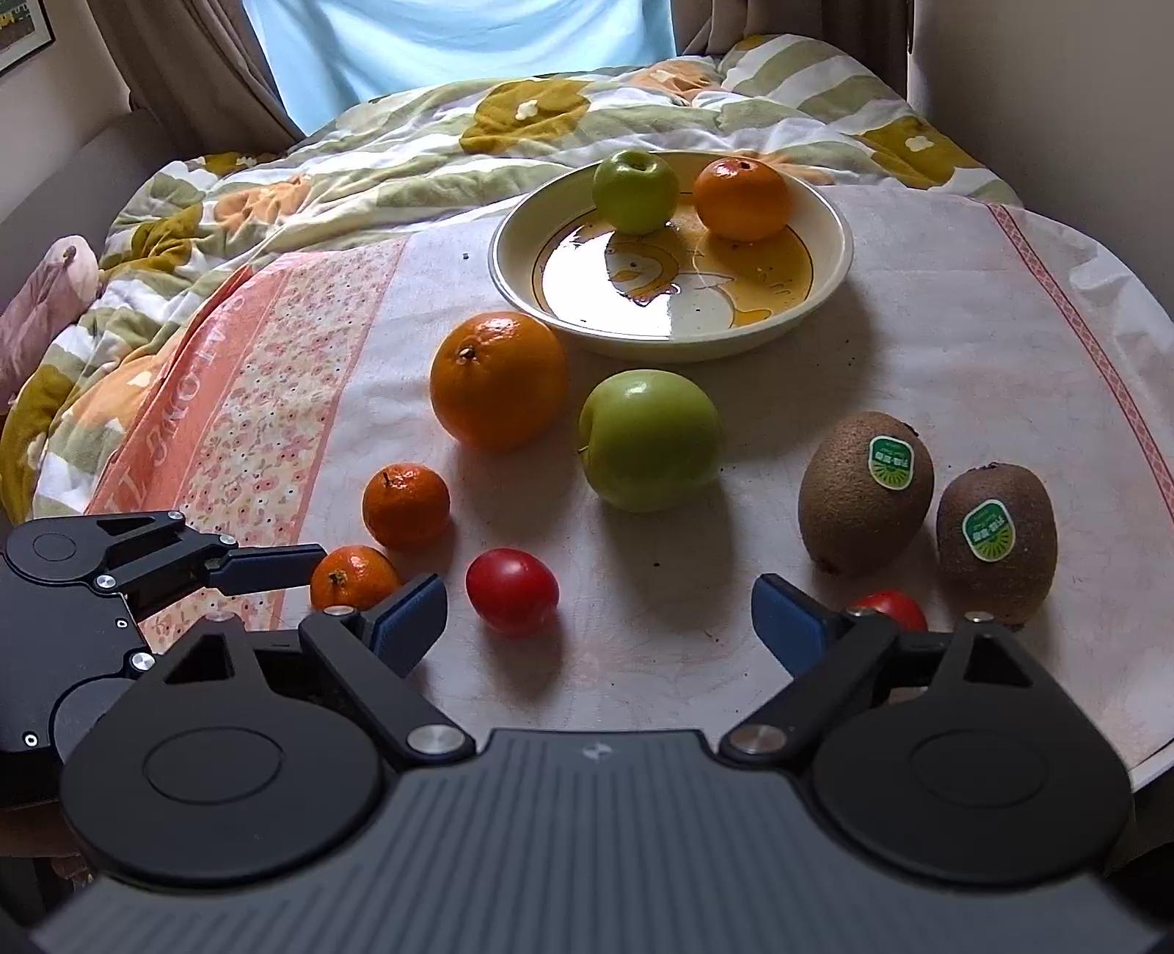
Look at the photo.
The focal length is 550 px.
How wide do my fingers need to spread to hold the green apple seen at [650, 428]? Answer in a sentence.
I'd say 2.0 inches.
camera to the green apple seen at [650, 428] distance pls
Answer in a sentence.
I'd estimate 7.4 inches.
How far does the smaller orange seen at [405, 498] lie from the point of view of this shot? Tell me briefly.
Maybe 8.0 inches.
